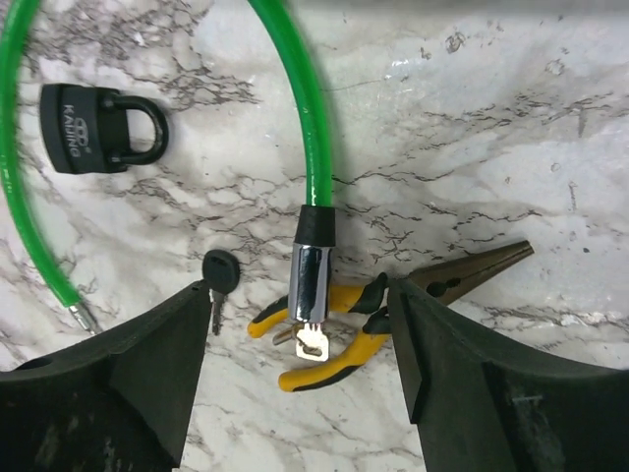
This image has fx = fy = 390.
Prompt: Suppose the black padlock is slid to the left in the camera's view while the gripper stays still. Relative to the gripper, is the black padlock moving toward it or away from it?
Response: Away from it.

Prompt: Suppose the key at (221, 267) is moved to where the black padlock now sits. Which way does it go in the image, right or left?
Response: Left.

